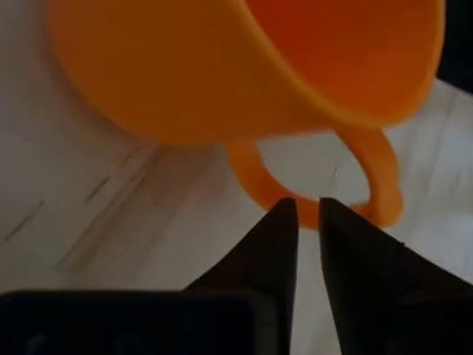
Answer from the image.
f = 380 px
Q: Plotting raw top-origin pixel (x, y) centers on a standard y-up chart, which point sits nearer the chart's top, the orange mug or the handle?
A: the handle
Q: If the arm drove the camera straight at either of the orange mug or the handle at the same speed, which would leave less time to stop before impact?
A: the orange mug
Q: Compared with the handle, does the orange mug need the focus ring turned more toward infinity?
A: no
